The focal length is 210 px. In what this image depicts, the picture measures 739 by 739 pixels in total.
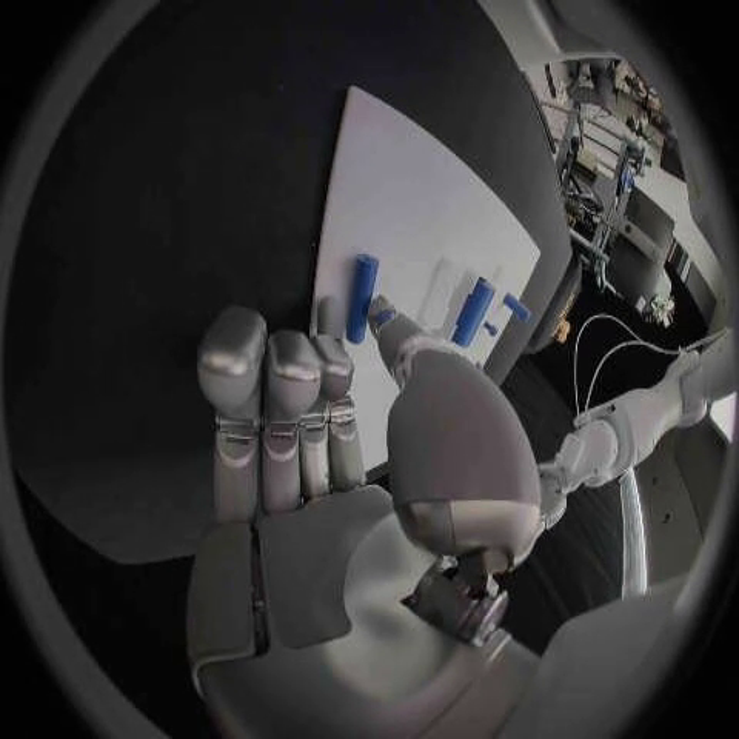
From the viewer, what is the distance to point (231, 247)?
8.7 centimetres

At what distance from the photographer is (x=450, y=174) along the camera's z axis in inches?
4.59

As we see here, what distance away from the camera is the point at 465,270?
0.182 m

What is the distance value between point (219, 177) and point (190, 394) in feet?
0.365

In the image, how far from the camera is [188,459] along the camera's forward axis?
0.453 feet

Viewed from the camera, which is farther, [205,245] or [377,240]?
[377,240]

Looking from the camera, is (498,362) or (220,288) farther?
(498,362)

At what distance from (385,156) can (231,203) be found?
0.280 feet

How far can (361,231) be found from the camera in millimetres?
116

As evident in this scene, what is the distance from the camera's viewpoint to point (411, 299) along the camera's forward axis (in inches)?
6.70

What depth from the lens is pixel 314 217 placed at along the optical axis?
0.334 ft

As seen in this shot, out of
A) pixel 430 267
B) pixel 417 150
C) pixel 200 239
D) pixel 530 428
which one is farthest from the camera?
pixel 530 428

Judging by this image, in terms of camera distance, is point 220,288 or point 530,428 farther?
point 530,428

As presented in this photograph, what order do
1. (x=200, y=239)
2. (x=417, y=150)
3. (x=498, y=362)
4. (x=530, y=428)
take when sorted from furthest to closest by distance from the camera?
1. (x=530, y=428)
2. (x=498, y=362)
3. (x=417, y=150)
4. (x=200, y=239)

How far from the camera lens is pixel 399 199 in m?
0.113

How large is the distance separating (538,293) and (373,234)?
1.632 feet

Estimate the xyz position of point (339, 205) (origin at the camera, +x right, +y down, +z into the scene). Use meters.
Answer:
(-0.013, -0.072, 0.100)

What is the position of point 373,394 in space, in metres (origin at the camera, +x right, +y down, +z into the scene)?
(0.011, 0.023, 0.222)

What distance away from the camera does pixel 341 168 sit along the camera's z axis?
0.290 ft

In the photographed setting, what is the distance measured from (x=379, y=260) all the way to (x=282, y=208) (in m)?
0.069

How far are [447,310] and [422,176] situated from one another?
0.117 meters

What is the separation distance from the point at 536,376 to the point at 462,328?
2750 millimetres

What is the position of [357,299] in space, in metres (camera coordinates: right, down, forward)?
(-0.003, -0.035, 0.128)
